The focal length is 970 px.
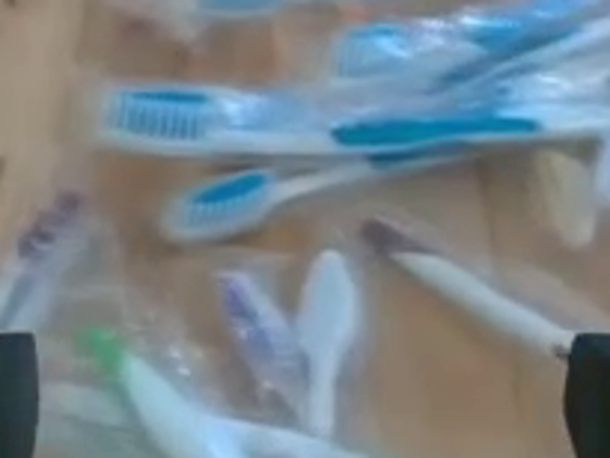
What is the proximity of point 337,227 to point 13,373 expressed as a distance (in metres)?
0.175

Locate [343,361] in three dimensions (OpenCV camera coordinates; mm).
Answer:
(9, 32, 236)

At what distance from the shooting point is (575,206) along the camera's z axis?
27.4cm

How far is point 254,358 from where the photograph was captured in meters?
0.225

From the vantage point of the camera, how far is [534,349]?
0.817ft

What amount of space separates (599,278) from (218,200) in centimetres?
10.7

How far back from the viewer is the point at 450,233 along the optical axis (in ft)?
0.890

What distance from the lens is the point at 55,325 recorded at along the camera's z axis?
0.226 meters

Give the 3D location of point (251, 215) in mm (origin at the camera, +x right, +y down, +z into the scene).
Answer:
(-15, -4, 253)

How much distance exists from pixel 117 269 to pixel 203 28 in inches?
4.03

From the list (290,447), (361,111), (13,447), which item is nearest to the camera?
(13,447)

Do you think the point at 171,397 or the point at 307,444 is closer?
the point at 171,397

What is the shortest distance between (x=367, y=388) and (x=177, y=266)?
5.7 cm

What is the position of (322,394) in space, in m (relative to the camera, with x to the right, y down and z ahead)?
(0.004, 0.038, 0.222)

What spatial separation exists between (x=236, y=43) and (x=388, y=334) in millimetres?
115

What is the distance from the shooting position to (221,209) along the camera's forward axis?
9.79 inches

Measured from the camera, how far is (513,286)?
0.263 m

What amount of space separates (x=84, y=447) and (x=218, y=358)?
0.040 m

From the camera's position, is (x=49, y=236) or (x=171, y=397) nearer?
(x=171, y=397)

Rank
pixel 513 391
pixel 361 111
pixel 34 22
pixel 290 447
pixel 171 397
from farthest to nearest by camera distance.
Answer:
pixel 34 22, pixel 361 111, pixel 513 391, pixel 290 447, pixel 171 397

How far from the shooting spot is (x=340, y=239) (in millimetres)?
261

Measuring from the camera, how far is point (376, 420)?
22.8 centimetres
